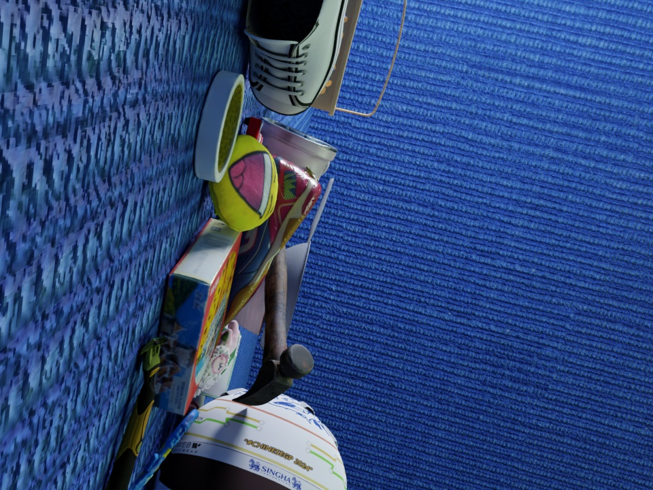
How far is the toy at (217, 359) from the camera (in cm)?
78.8
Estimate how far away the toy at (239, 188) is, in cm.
61.7
